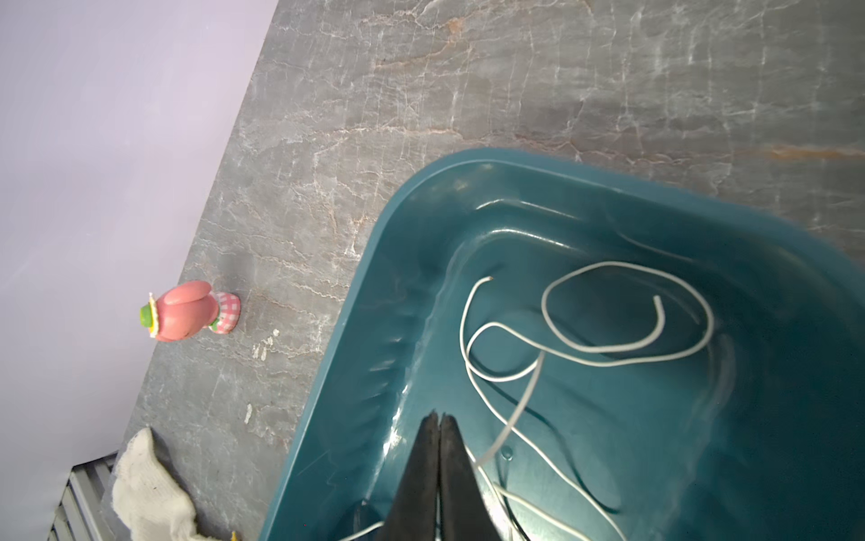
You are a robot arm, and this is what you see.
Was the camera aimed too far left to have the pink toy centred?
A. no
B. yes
A
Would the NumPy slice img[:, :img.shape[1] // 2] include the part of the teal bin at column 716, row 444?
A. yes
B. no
B
